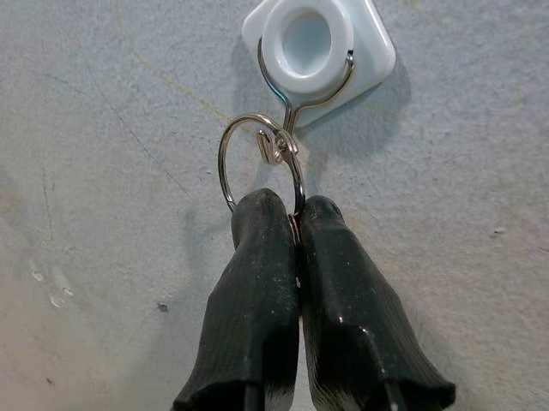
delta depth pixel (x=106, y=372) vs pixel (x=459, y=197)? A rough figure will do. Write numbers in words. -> Fifteen centimetres
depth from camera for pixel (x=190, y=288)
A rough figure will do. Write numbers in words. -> Seventeen centimetres
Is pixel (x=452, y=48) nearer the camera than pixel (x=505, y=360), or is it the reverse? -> Pixel (x=452, y=48)
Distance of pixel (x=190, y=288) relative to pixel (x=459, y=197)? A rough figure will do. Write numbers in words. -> Thirteen centimetres
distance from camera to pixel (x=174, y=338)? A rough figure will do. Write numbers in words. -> Nineteen centimetres
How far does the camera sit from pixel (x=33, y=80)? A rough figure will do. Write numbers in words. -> Eighteen centimetres
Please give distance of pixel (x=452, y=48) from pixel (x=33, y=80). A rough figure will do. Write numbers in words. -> Nineteen centimetres
